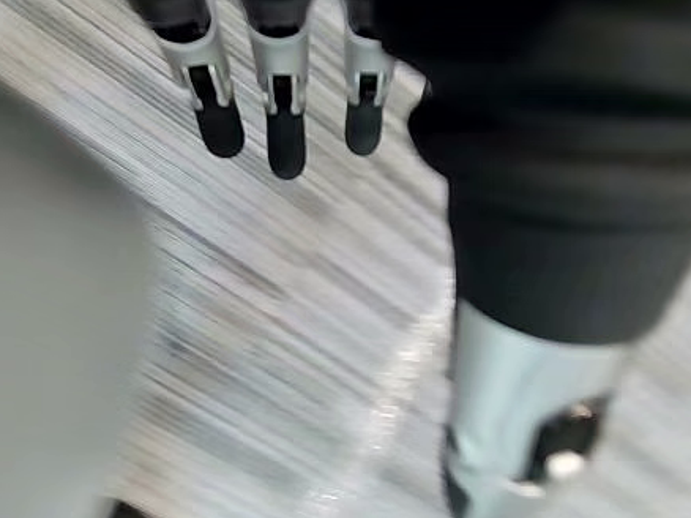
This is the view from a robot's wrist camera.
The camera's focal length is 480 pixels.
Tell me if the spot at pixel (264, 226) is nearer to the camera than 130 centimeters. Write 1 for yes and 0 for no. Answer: 1
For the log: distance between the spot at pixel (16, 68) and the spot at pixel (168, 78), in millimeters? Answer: 149 millimeters
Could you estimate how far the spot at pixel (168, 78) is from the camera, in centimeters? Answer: 53.9 centimeters.
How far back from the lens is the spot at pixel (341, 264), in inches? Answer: I'd estimate 24.3 inches.
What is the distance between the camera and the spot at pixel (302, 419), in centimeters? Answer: Maybe 58.9 centimeters.
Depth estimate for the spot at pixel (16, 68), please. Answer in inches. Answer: Looks like 19.0 inches.
